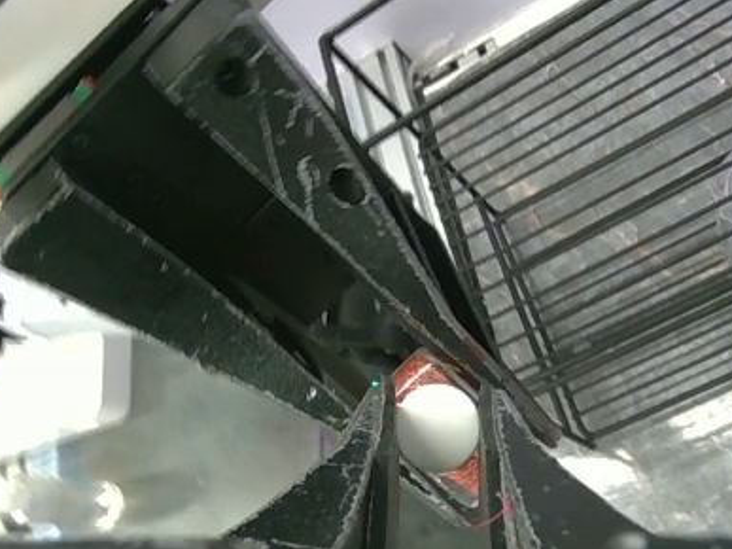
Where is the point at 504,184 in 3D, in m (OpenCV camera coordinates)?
(0.112, -0.072, 0.591)

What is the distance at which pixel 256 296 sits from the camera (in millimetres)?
192

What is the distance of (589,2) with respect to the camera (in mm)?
609

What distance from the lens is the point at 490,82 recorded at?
64.5 centimetres

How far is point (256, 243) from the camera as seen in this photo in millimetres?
189

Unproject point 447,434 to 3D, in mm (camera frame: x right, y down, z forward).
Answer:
(14, 28, 128)

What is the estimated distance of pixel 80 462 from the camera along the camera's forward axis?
2.463ft

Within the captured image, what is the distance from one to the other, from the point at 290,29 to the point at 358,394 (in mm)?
576

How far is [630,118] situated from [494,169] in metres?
0.114

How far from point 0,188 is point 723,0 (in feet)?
1.820

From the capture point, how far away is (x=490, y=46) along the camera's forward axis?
686 mm

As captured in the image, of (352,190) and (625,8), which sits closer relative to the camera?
(352,190)

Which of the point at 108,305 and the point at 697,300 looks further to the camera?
the point at 697,300

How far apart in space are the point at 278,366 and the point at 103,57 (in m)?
0.074

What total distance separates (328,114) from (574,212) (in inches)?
15.97

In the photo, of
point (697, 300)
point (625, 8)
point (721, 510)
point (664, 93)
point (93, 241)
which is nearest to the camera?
point (93, 241)

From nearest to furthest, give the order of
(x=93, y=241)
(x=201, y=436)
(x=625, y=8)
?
(x=93, y=241)
(x=625, y=8)
(x=201, y=436)

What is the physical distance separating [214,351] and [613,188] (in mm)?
442

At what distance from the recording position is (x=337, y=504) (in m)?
0.089

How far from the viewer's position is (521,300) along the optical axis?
1.797ft

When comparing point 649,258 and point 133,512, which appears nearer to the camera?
point 649,258

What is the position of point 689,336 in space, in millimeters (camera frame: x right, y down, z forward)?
(216, 41, 473)

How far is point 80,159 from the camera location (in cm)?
15.6
